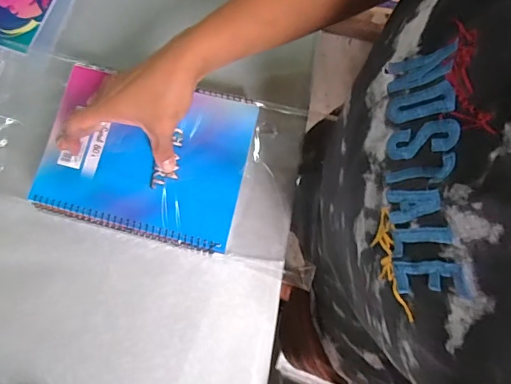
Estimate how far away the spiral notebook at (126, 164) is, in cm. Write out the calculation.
Opposite edges: (51, 132), (243, 179)
Actual span ≈ 19.5 cm
Span in pixels = √((243 − 51)² + (179 − 132)²) = 198 px
Focal length ≈ 440 px
Distance = focal length × actual span ÷ span in pixels = 440 × 19.5 ÷ 198 = 43.3 cm
